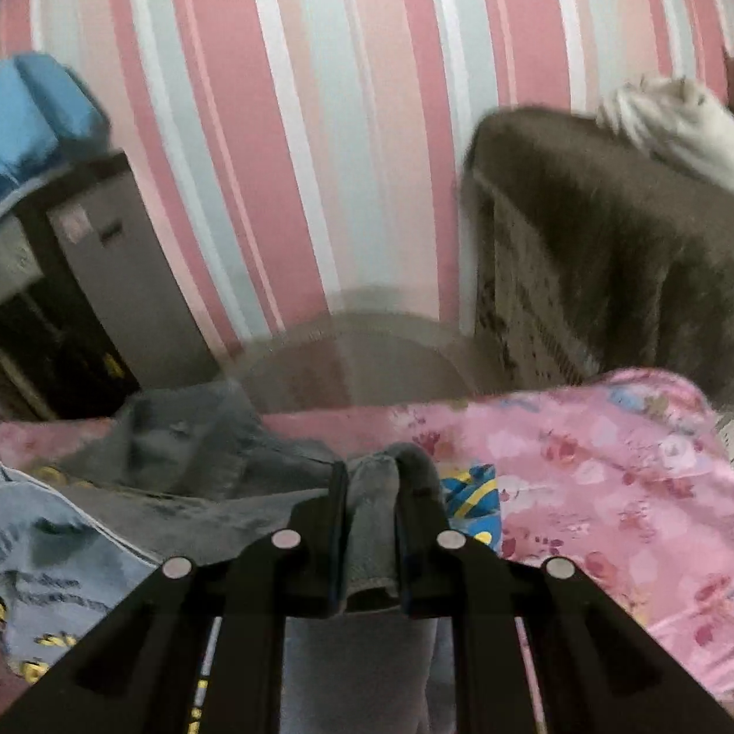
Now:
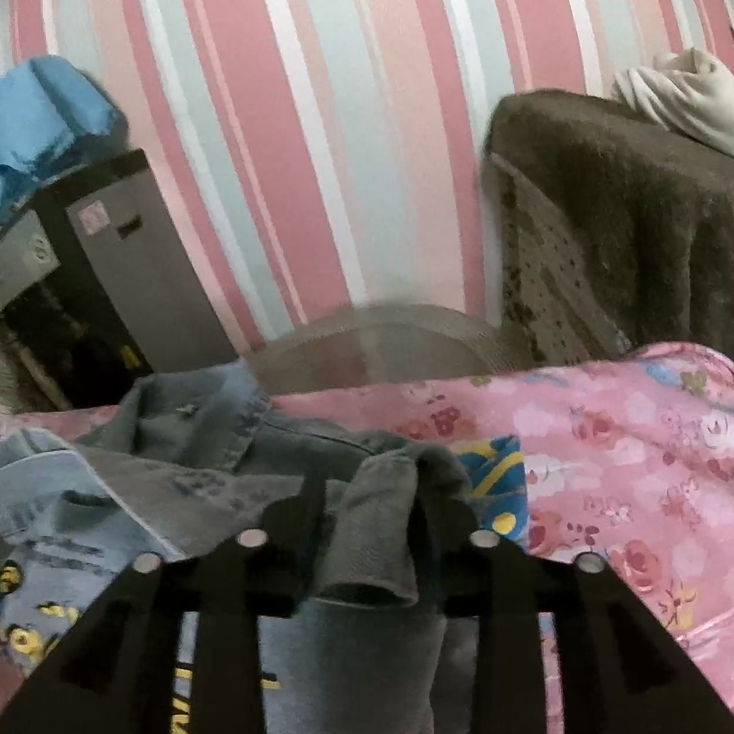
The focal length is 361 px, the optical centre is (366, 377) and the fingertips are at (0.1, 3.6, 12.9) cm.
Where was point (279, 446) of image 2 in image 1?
[276, 468]
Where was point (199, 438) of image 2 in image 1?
[199, 460]
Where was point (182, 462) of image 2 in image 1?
[185, 482]
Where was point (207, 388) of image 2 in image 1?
[202, 407]
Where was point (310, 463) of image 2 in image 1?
[306, 483]
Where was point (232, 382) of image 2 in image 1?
[227, 403]
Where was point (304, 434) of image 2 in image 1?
[299, 456]
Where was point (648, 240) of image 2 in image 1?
[622, 274]
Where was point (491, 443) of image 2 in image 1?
[470, 470]
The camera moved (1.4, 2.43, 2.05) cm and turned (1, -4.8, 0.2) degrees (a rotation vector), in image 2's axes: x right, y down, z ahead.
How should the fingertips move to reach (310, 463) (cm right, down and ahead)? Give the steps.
Same point in image 1: (306, 483)
Lens distortion: small
Corrected for the turn = (306, 483) rotated by (-1, 4.8, -0.2) degrees = (337, 489)
Shift in x = 337 − 310 = 27 px
Pixels from centre = 337 − 366 = -29 px
Depth = (focal length × move right − pixels from centre × move ahead) / shift = (361 × 1.4 − (-29) × 2.05) / 27 = (505.4 − (-59.45)) / 27 = 564.85 / 27 = 20.9 cm
Right of the camera = (x − centre x) × depth / focal length = (310 − 366) × 20.9 / 361 = -3.2 cm
Down from the camera = (y − centre y) × depth / focal length = (463 − 377) × 20.9 / 361 = 5.0 cm
Offset = (right, down, depth) − fingertips = (-3.2, 5.0, 20.9) − (0.1, 3.6, 12.9) = (-3.3, 1.4, 8.0) cm
Between the fingers? no
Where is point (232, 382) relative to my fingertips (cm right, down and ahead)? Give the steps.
Same point in image 1: (227, 403)
Lens distortion: too large to triangulate
Estimated depth ≈ 27.1 cm
Right of the camera ≈ -10.5 cm
Down from the camera ≈ 0.4 cm
Offset = (right, down, depth) − fingertips = (-10.5, 0.4, 27.1) − (0.1, 3.6, 12.9) = (-10.6, -3.2, 14.2) cm
Between the fingers? no
